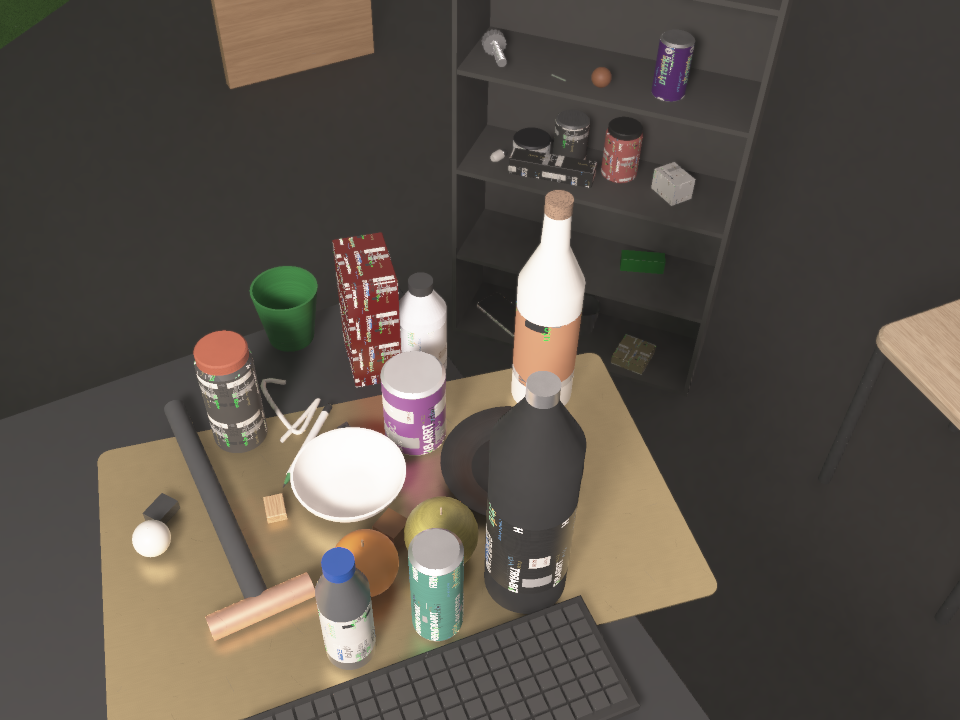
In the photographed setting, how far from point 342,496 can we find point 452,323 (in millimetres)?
1421

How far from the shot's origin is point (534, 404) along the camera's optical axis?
2.775ft

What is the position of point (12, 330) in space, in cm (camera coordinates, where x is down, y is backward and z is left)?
(-7.5, -251.8, 118.5)

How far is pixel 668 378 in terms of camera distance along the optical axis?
7.983ft

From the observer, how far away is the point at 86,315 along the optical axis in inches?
100.80

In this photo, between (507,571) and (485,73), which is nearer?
(507,571)

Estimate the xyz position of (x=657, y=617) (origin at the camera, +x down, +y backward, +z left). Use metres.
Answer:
(0.518, -1.997, -0.357)

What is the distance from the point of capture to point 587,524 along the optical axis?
3.673 ft

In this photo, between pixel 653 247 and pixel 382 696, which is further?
pixel 653 247

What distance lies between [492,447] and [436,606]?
0.597 feet

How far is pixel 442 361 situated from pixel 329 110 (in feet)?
7.169

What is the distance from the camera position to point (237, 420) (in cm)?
113.1

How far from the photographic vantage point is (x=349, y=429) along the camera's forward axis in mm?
1163

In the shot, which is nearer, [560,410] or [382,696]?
[560,410]

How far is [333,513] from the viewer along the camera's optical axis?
1.114 meters

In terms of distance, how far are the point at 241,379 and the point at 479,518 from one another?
0.307 metres

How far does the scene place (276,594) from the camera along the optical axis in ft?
3.351

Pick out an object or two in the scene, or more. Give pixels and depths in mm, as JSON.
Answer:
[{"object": "can", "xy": [414, 402], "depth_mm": 1108}, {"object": "block", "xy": [162, 509], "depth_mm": 1105}]
